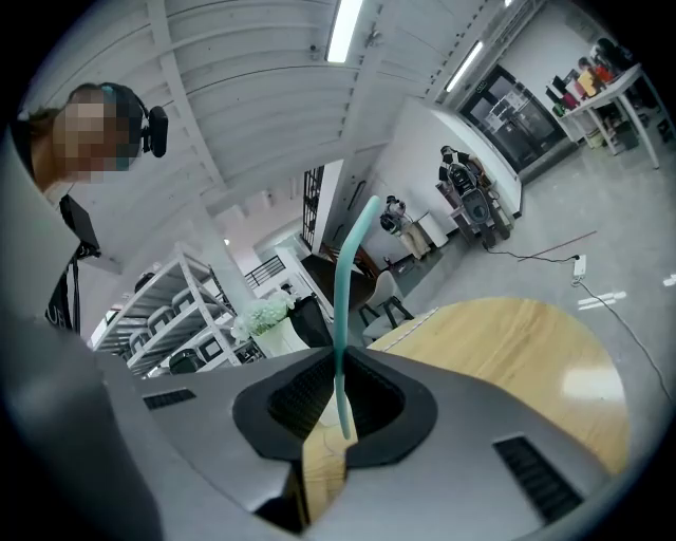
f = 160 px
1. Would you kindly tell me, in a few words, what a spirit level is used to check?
Whether a surface is level
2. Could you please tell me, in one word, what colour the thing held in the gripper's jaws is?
Teal
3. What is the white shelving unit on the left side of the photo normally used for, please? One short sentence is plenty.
It is normally used for storing things and keeping them organised.
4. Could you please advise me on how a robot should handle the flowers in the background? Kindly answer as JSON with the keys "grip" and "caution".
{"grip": "gentle, around the stems or the container rather than the blooms", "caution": "avoid squeezing or crushing the petals"}
5. What is the true 3D distance from the point at [473, 191] to the point at [232, 286]?
They're about 3.13 m apart.
6. Which is further off, the point at [473, 191] or the straw at [345, 286]?
The point at [473, 191] is farther.
